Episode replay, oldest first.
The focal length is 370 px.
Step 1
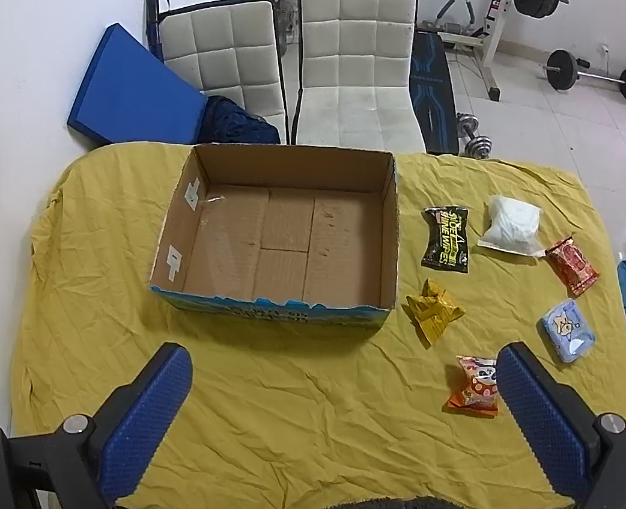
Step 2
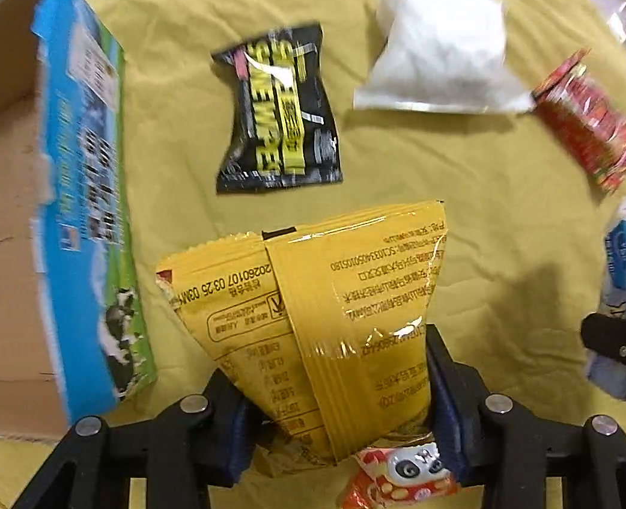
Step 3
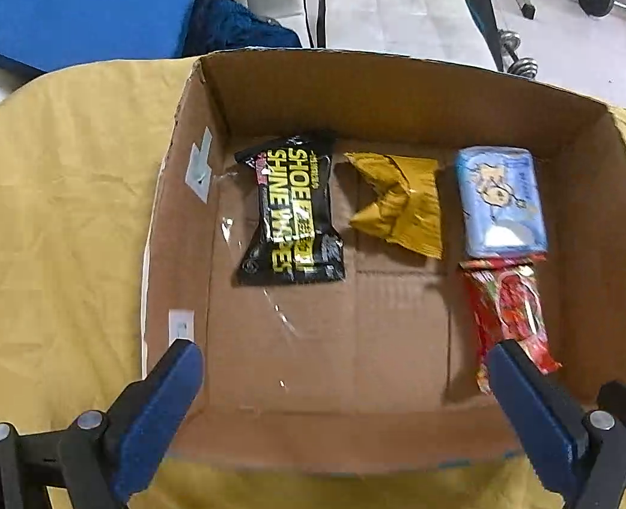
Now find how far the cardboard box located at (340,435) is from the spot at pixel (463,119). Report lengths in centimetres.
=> 25.0 cm.
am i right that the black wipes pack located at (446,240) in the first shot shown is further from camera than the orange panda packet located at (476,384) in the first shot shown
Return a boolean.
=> True
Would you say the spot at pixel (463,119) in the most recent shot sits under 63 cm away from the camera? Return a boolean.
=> True
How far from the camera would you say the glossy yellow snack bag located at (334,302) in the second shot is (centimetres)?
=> 8.0 cm.
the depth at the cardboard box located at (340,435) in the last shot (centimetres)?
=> 21.5 cm.
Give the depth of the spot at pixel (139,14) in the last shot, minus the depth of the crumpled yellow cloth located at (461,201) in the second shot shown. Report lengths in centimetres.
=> 25.1 cm.
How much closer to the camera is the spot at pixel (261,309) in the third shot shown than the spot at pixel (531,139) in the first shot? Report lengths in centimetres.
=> 135.3 cm.
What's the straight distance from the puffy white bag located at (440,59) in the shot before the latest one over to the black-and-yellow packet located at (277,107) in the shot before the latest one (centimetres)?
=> 11.0 cm.
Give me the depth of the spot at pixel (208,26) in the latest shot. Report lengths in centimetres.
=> 59.8 cm.
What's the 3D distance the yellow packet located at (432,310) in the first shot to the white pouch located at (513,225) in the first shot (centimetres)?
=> 21.0 cm.
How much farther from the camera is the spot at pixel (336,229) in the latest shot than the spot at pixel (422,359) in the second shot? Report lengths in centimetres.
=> 20.5 cm.
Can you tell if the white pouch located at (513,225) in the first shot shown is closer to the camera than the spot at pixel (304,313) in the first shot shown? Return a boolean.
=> False
